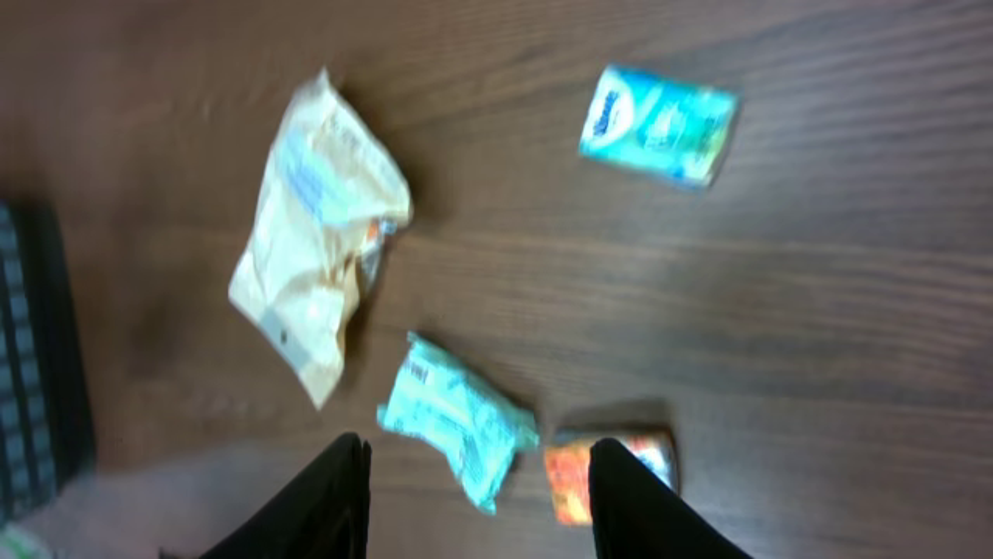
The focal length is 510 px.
Operator: Left or right: which way must the jaws travel to line up with the blue-green packet at pixel (446, 410)?
A: left B: right
Robot: A
Operator: Left or right: which way must the jaws travel to line up with the teal packet at pixel (657, 131)?
A: right B: left
Robot: A
Operator: Along the gripper frame's vertical axis, how far is the teal packet at pixel (657, 131) from where the gripper points?
A: 31 millimeters down B: 31 millimeters up
Robot: B
